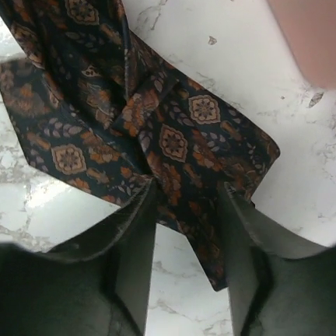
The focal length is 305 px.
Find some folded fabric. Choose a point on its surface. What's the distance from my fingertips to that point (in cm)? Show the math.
Where the fingertips would meet: pixel (187, 192), depth: about 14.9 cm
Folded fabric: pixel (170, 142), depth: about 16.8 cm
Ahead = object depth - fingertip depth = 16.8 - 14.9 = 1.9 cm
Right of the fingertips: about -0.9 cm
Down from the fingertips: about -2.5 cm
Distance = sqrt(ahead^2 + right^2 + down^2) = sqrt(1.9^2 + (-0.9)^2 + (-2.5)^2) = 3.3 cm
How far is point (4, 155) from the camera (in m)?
0.167
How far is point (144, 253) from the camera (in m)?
0.108
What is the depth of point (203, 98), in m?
0.179
